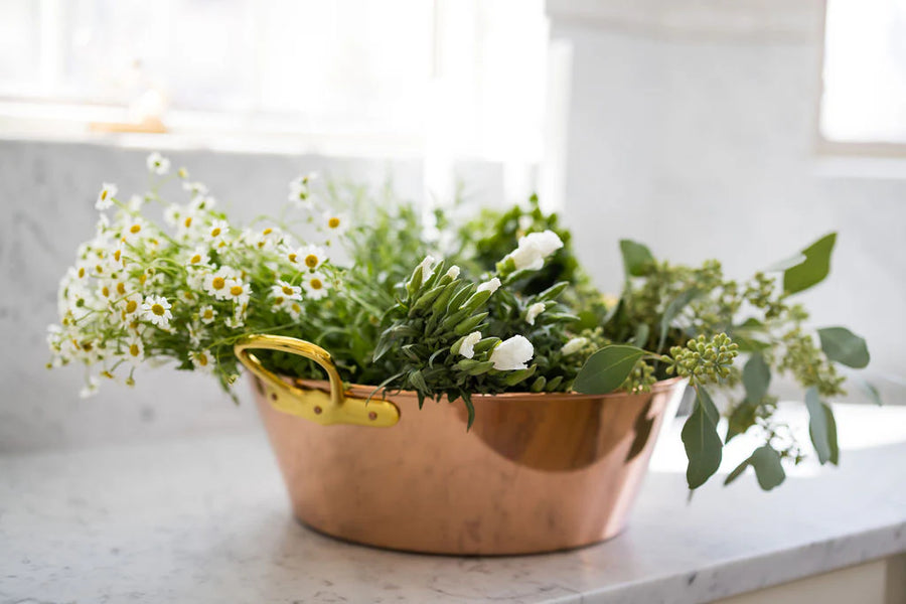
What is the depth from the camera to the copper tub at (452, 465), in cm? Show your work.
Edges: (236, 353), (672, 401)
Physical span across the view ≈ 31.9 cm
Span in the image = √((672 - 236)² + (401 - 353)²) = 439 px
Focal length ≈ 850 px
Distance from the camera = focal length × physical span / span in the image = 850 × 31.9 / 439 = 61.8 cm
